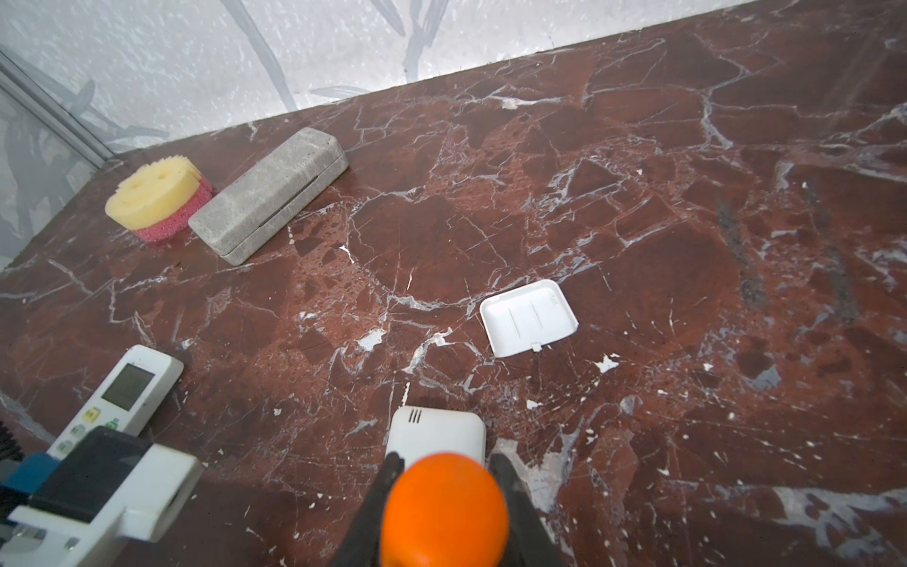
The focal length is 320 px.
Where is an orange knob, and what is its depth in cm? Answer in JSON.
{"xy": [445, 526], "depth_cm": 5.7}
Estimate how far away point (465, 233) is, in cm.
27.3
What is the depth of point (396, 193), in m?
0.323
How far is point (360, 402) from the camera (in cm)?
21.2
